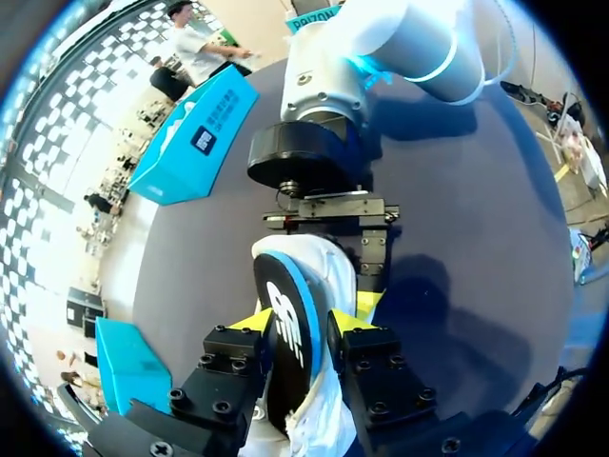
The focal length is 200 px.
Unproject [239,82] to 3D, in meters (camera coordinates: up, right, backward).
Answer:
(0.416, -0.176, -0.420)

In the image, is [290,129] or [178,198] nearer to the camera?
[290,129]

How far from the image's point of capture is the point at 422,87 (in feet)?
0.517

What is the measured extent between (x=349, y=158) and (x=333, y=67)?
0.376 ft

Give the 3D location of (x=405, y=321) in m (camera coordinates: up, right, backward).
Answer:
(-0.087, 0.102, -0.167)

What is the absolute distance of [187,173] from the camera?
0.344 metres

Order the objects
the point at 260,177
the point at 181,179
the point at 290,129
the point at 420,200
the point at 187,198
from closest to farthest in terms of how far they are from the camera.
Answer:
the point at 290,129
the point at 260,177
the point at 420,200
the point at 181,179
the point at 187,198

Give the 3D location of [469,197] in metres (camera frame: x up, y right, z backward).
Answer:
(0.041, 0.193, -0.171)

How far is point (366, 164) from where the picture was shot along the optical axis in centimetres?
24.9

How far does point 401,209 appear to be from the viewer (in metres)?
0.208

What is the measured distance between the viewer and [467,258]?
155 mm

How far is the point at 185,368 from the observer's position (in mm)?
268

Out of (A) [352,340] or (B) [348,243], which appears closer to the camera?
(A) [352,340]

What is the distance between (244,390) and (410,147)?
297 mm

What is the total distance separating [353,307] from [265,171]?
11.3cm

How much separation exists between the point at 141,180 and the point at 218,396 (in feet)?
1.628

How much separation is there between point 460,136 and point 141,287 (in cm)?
80.7

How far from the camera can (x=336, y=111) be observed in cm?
15.9

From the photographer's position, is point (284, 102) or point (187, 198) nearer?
point (284, 102)

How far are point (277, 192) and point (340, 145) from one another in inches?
7.10

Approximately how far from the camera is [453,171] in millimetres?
189

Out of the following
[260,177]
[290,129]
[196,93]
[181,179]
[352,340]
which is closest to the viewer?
[352,340]

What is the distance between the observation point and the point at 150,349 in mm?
333
